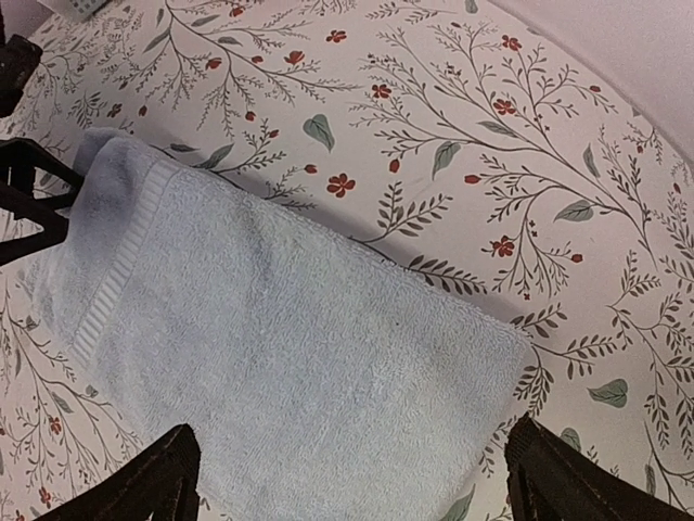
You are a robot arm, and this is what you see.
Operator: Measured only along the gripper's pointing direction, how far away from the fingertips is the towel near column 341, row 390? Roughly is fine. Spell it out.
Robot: Eight centimetres
